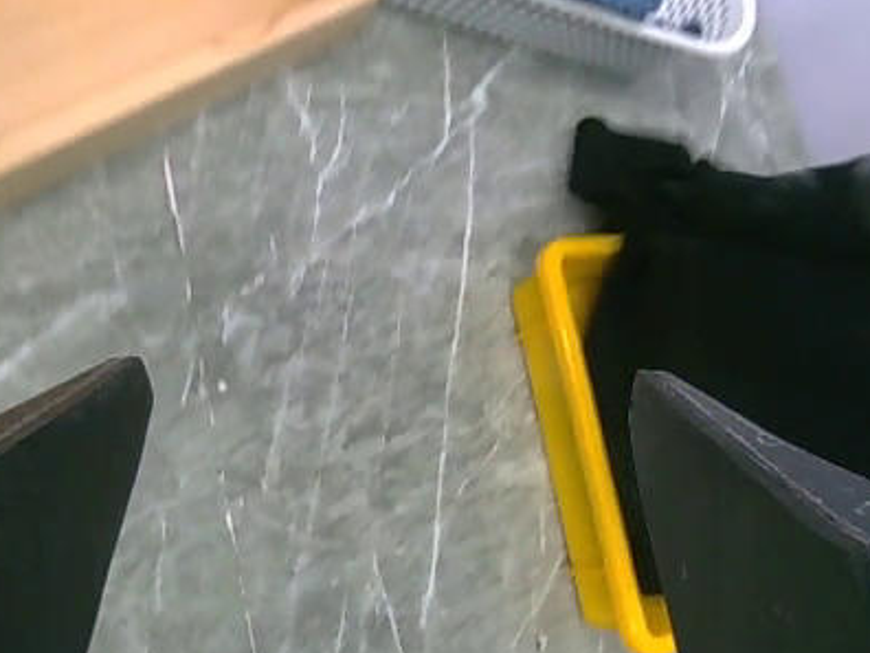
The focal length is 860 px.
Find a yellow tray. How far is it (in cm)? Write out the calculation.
Pixel: (554, 300)
Endpoints: (561, 241), (615, 628)
Size in pixels = sqrt((615 - 561)^2 + (628 - 241)^2) = 391 px
Physical size: about 23.2 cm
Depth = focal length * physical size / size in pixels = 860 * 23.2 / 391 = 51.0 cm
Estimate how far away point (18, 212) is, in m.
0.44
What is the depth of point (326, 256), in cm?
51.8
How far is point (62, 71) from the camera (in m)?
0.46
